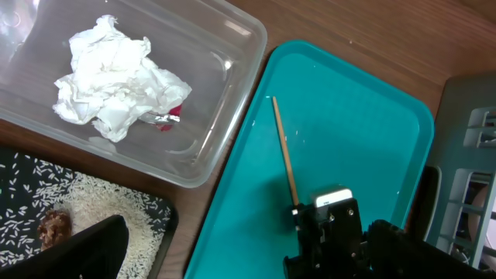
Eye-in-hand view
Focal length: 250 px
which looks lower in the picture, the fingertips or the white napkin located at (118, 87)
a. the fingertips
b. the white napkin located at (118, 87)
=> a
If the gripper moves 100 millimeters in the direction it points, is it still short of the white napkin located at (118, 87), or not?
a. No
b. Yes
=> b
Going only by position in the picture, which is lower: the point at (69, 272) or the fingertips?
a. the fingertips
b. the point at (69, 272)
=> b
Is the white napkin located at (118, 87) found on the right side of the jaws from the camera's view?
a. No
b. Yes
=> a
